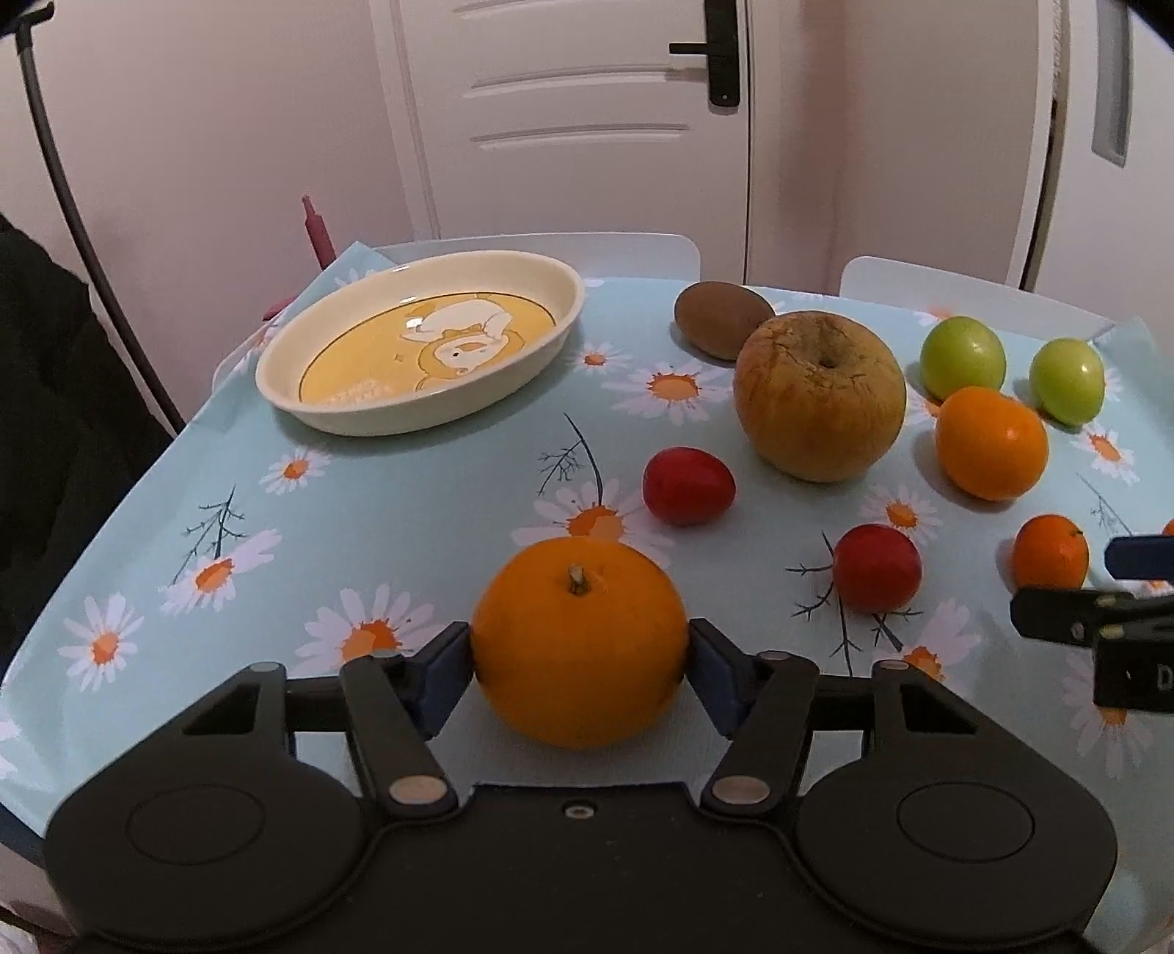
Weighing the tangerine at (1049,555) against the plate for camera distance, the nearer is the tangerine.
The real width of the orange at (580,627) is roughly 0.05 metres.
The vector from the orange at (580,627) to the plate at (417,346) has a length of 0.26 metres.
